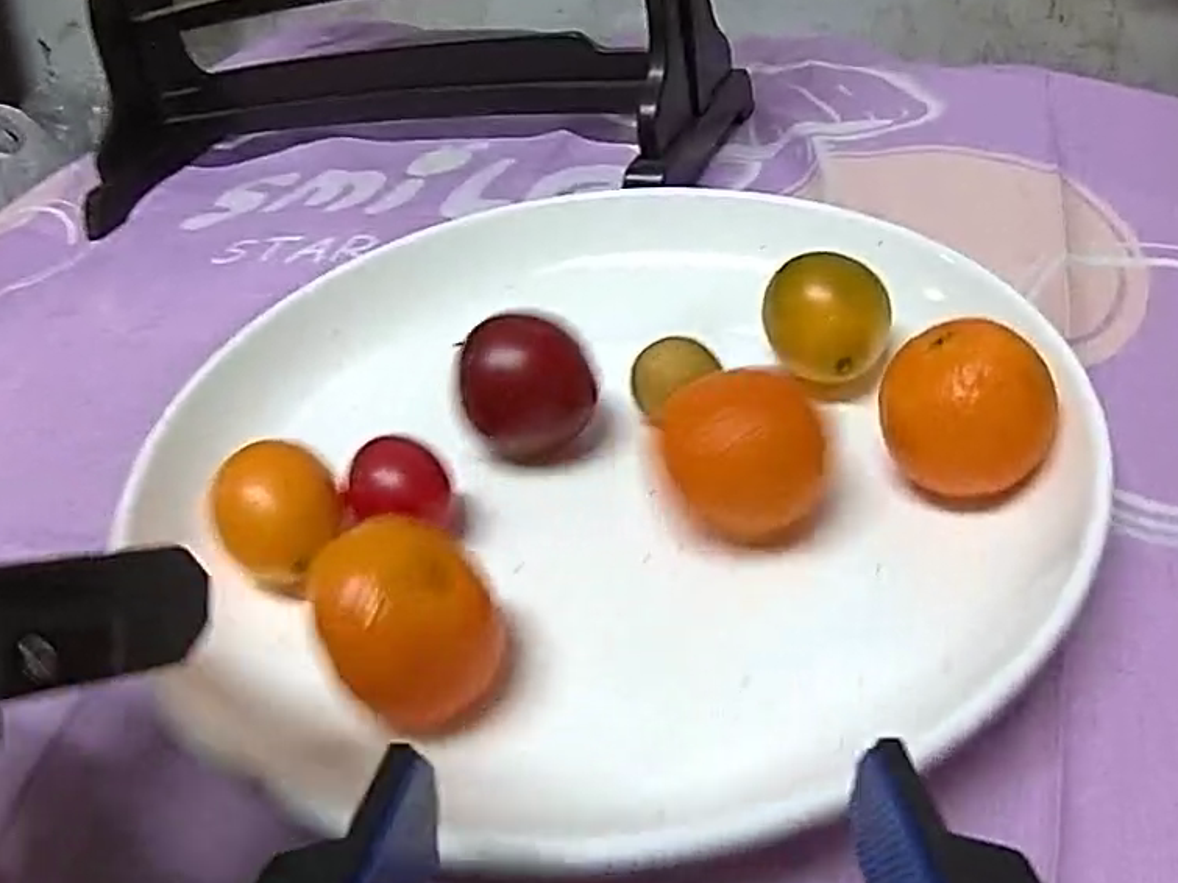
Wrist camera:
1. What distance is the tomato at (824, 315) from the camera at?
26.2 centimeters
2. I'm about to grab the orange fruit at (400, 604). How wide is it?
3.7 centimeters
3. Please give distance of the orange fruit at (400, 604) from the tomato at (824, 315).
14.3 centimeters
